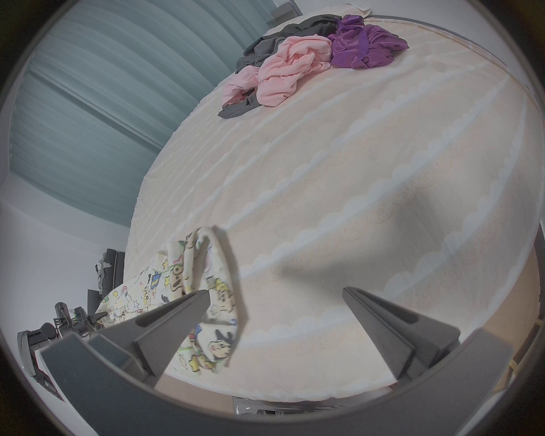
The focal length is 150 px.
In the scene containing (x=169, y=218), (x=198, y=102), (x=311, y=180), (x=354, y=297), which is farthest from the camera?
(x=198, y=102)

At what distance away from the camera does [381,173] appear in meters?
0.118

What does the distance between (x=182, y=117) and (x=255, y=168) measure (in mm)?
1512

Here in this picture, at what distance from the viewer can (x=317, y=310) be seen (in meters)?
0.115

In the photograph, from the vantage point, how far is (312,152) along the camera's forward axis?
16.9cm

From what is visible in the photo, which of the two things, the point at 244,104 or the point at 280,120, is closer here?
the point at 280,120

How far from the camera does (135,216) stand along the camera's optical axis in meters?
0.770

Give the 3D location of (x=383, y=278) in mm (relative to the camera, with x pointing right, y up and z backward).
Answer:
(89, -48, -95)

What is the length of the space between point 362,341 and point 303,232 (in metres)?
0.112

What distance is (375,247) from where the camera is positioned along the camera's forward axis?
106mm

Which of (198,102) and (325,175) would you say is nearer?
(325,175)

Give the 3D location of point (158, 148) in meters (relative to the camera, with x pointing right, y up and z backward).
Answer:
(-1.193, 0.743, -1.220)

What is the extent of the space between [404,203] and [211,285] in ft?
0.758

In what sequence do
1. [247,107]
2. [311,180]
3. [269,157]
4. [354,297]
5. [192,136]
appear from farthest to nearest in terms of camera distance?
[192,136] > [247,107] > [269,157] > [311,180] > [354,297]

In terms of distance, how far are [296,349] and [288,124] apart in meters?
0.293

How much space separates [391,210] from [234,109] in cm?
41.8

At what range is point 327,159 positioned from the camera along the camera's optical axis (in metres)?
0.155

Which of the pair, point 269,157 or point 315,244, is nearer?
point 315,244

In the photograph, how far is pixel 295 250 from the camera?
145 millimetres

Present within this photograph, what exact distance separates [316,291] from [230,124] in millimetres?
407

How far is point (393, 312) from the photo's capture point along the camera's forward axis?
0.155 feet

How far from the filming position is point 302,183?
0.165 meters

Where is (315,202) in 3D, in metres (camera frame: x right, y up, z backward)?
(0.045, 0.016, -0.149)
